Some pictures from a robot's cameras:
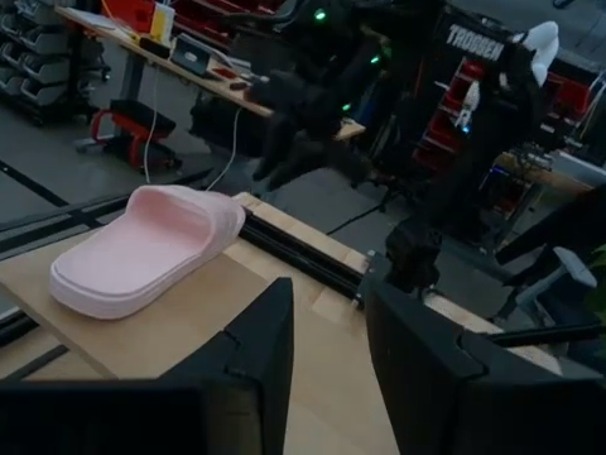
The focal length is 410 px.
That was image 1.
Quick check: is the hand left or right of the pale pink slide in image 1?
right
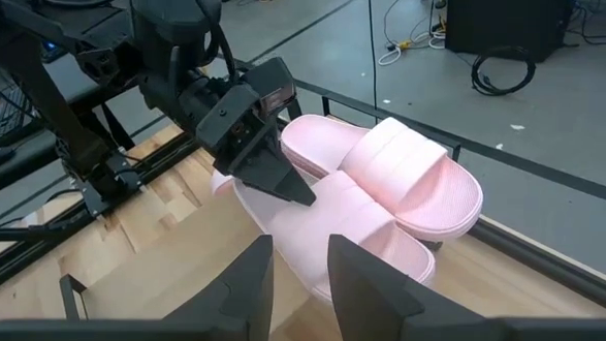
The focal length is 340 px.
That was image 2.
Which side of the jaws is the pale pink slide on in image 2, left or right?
right
